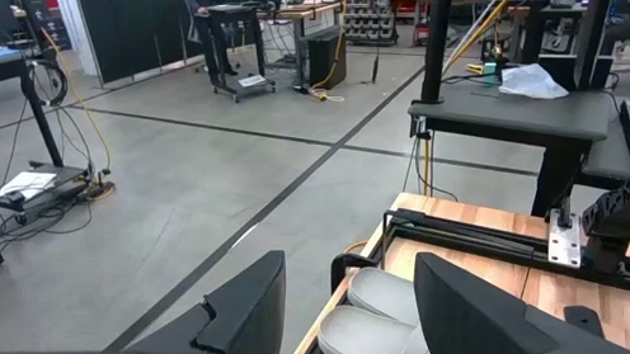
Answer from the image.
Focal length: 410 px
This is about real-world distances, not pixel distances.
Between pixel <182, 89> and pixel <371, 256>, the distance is five hundred three centimetres.
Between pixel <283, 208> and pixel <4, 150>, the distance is two hundred eighty-two centimetres.
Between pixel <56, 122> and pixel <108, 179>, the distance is one hundred sixty-five centimetres.
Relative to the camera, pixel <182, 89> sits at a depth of five hundred twenty-nine centimetres.
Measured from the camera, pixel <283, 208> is two hundred sixty-five centimetres away.
